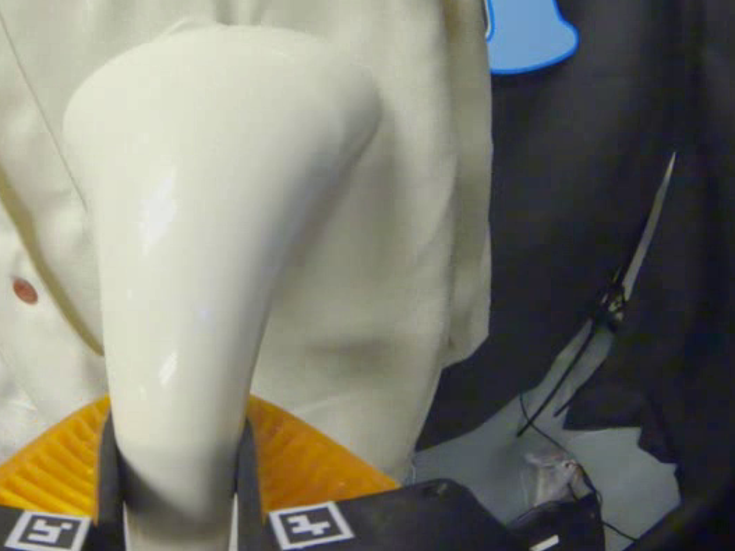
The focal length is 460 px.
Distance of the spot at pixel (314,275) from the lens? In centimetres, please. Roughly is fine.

Approximately 21 centimetres.

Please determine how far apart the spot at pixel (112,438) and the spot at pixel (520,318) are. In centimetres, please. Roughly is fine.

~75 centimetres

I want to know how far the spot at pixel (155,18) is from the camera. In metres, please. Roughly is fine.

Its depth is about 0.13 metres.

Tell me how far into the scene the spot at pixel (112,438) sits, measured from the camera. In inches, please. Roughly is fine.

4 inches from the camera.

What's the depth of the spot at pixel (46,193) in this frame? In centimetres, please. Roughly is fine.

It's about 16 centimetres away.

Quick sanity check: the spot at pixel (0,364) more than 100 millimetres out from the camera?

Yes

